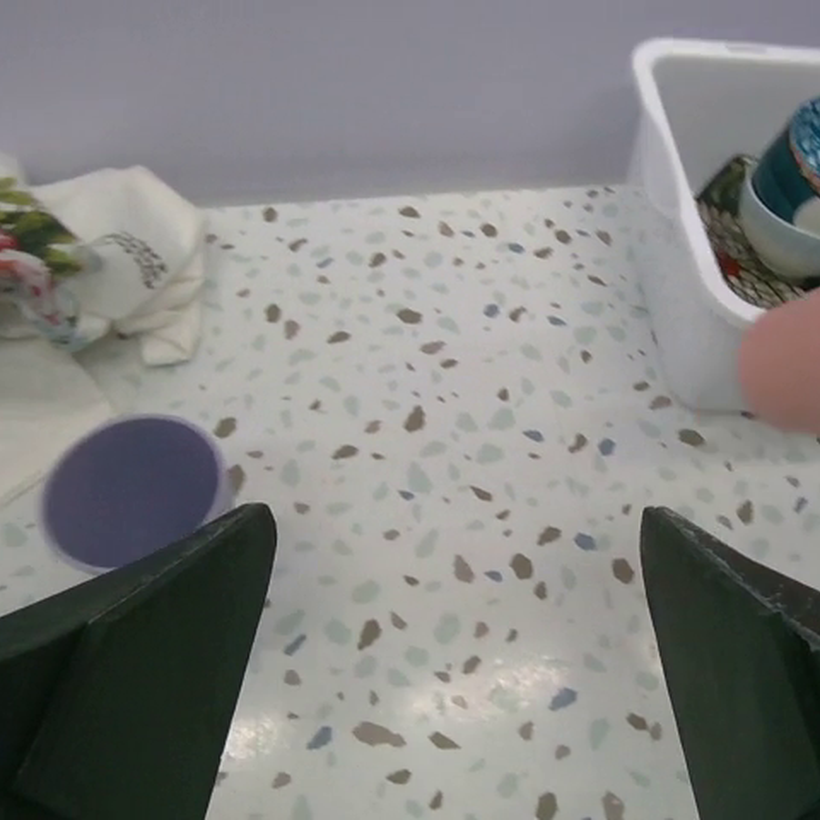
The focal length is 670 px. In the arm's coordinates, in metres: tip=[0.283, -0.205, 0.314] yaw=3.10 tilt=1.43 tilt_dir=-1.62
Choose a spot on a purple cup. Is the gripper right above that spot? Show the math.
Purple cup: pixel (132, 492)
Going straight down, the gripper lands at: (431, 733)
Gap right in the picture ≈ -0.177 m
Gap up in the picture ≈ 0.111 m
Picture right, in the arm's axes = (cos(yaw), sin(yaw)) = (cos(3.10), sin(3.10)) = (-0.999, 0.042)
Picture up, in the arm's axes = (-sin(yaw), cos(yaw)) = (-0.042, -0.999)
Move = gap right × picture right + gap up × picture up = -0.177 × (-0.999, 0.042) + 0.111 × (-0.042, -0.999) = (0.172, -0.118) m
New position = tip + move = (0.283, -0.205) + (0.172, -0.118) = (0.455, -0.323) m
Length of the move = √(0.172² + (-0.118)²) = 0.209 m
Lined up (within 0.02 m)? 0.209 ≥ 0.02, so no
